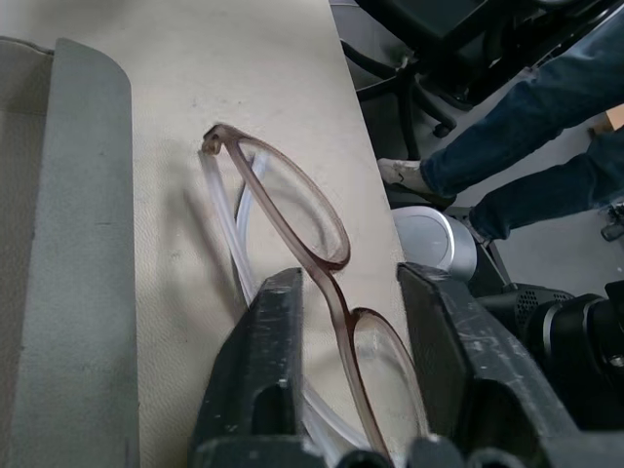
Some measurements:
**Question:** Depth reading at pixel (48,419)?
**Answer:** 2.8 inches

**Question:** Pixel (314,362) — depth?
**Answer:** 5.0 inches

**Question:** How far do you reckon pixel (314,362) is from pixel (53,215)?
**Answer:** 3.4 inches

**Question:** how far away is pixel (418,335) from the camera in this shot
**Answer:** 3.3 inches

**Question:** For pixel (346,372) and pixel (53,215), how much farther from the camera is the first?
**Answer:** 1.7 inches

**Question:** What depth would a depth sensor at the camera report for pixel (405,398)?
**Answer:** 5.4 inches

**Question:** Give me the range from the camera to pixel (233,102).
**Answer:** 6.4 inches

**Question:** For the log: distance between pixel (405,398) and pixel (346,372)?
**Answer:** 1.1 inches

